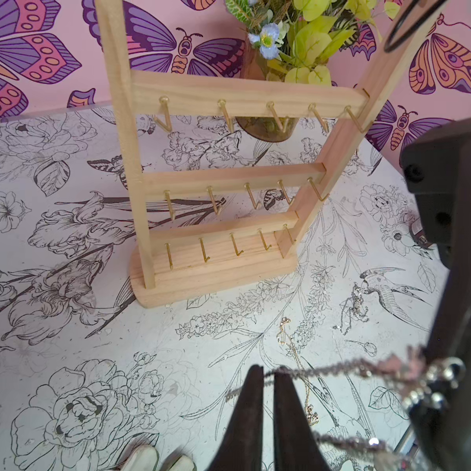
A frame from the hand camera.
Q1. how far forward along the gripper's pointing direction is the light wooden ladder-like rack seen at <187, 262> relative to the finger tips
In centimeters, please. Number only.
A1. 20.4

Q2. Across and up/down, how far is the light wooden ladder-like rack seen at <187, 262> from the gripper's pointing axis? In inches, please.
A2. left: 3.9, down: 3.4

